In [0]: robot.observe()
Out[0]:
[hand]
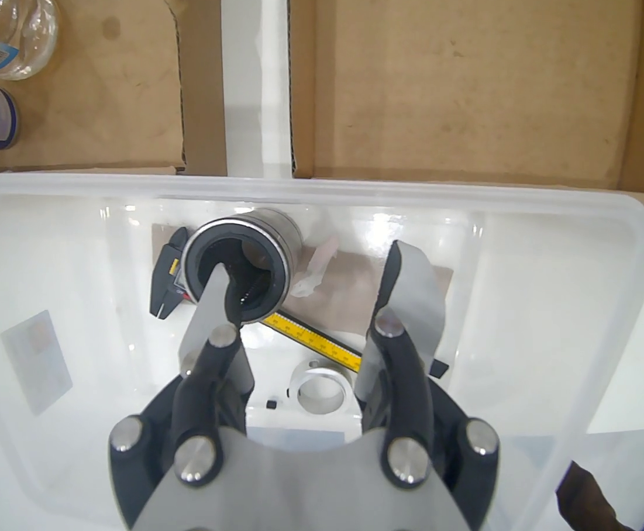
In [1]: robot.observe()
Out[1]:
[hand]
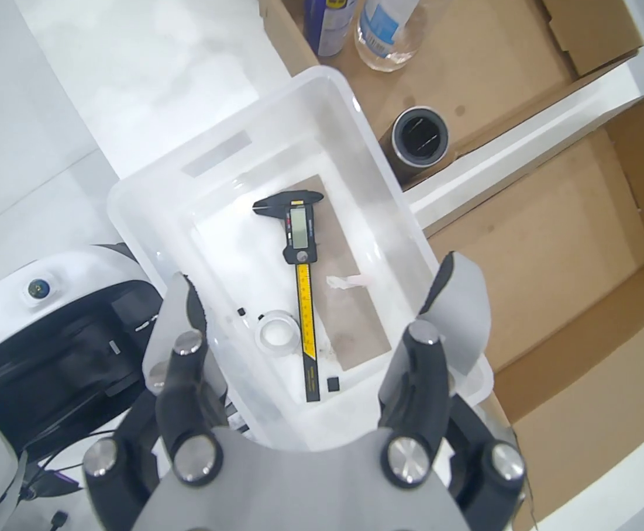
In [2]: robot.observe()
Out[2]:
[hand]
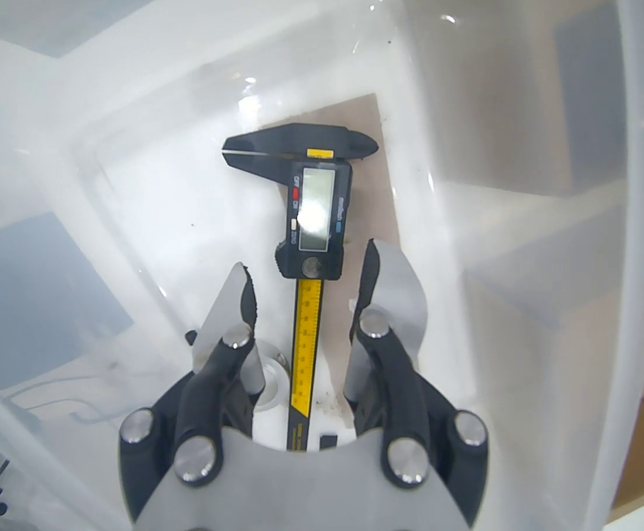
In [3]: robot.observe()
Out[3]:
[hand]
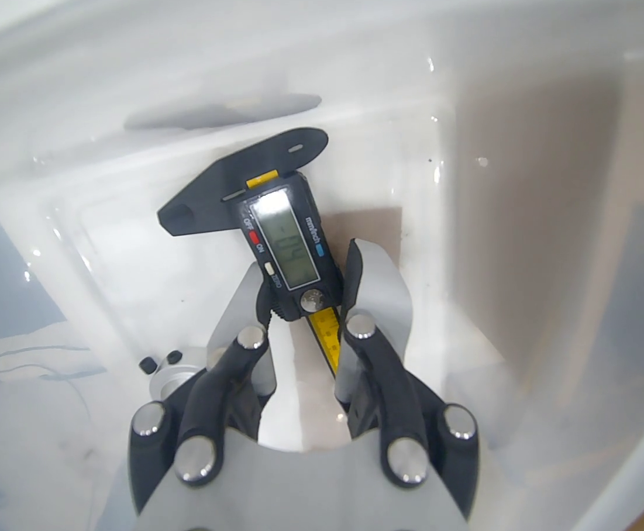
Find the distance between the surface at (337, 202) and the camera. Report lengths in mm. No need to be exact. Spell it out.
One hundred twenty-one millimetres.
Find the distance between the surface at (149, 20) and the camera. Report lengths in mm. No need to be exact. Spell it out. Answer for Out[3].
Eighty-six millimetres.
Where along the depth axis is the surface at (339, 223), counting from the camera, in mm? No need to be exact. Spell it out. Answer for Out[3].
One hundred twenty-six millimetres.
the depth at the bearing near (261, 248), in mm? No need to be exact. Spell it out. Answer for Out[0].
One hundred twenty-one millimetres.
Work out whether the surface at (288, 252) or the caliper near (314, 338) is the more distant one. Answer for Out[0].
The caliper near (314, 338).
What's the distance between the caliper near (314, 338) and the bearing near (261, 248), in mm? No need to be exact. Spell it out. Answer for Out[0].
One hundred six millimetres.
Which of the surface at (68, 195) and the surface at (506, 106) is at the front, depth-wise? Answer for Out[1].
The surface at (506, 106).
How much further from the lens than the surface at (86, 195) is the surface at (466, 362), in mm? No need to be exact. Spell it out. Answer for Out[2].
Sixty-two millimetres.
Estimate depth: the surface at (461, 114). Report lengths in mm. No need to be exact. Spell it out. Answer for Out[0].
One hundred seventy millimetres.
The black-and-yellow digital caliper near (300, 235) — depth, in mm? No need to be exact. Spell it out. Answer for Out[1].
Two hundred eighty-six millimetres.
